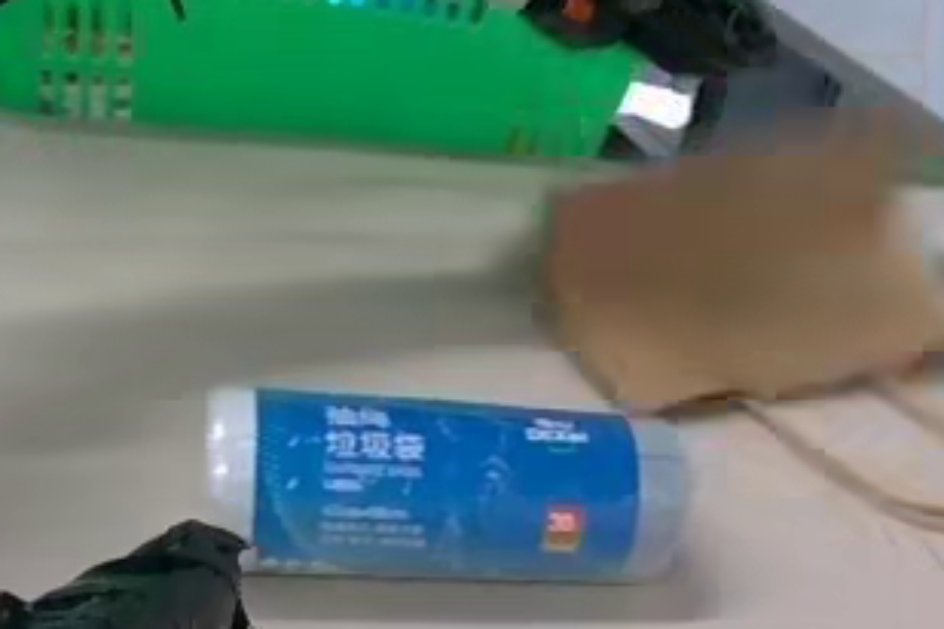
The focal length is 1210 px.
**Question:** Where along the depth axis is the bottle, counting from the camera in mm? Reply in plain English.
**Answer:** Estimated at 335 millimetres.

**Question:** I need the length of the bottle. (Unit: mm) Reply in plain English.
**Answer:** Around 142 millimetres, longest side.

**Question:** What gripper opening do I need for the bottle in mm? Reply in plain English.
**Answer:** Close to 51 millimetres.

